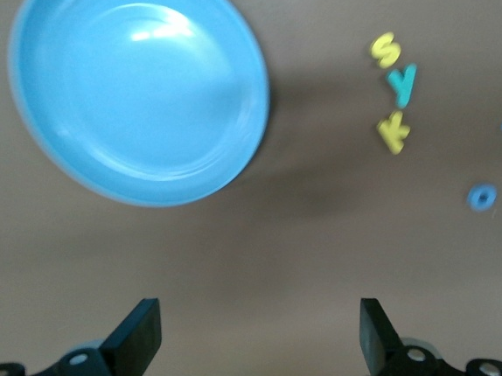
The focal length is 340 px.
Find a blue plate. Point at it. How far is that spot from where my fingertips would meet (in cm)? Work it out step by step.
Where the fingertips would meet: at (261, 306), depth ≈ 16.4 cm
Blue plate: at (138, 80), depth ≈ 28.4 cm
Ahead = object depth - fingertip depth = 28.4 - 16.4 = 12.0 cm
Right of the fingertips ≈ -11.1 cm
Down from the fingertips ≈ -14.5 cm
Total distance = √(ahead² + right² + down²) = √(12.0² + (-11.1)² + (-14.5)²) = 21.9 cm
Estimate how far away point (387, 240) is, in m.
0.361
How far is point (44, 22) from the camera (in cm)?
25.3
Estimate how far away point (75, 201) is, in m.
0.332
